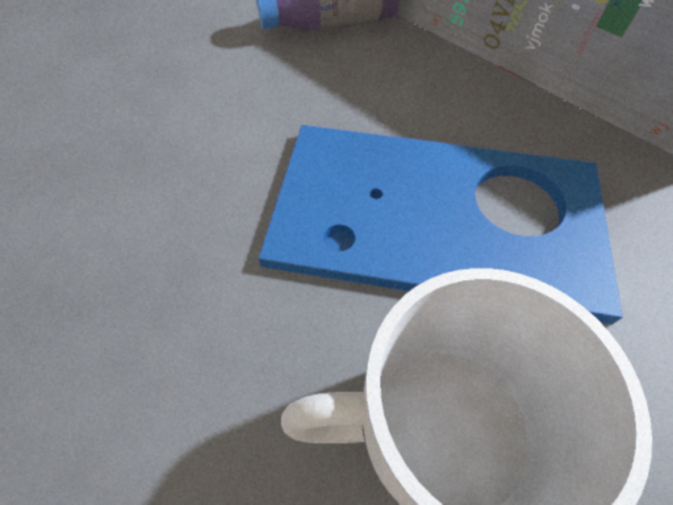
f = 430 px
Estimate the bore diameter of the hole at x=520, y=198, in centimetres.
5 cm

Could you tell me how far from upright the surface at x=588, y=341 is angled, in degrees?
0°

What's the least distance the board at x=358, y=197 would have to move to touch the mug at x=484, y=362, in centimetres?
3 cm

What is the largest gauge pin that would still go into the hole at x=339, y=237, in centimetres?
2 cm

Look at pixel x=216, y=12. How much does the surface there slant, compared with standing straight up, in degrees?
90°

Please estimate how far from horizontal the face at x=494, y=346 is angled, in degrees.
86°

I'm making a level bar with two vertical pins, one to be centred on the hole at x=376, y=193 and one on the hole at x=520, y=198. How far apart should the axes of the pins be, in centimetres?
9 cm

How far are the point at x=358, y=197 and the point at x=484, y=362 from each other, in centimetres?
11 cm

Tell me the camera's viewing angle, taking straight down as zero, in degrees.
31°

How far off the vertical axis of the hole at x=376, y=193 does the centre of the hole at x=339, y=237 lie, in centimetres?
4 cm

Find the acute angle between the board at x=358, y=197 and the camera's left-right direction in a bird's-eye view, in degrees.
10°

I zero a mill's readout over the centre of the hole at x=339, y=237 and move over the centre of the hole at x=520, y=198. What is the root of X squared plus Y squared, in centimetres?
11 cm

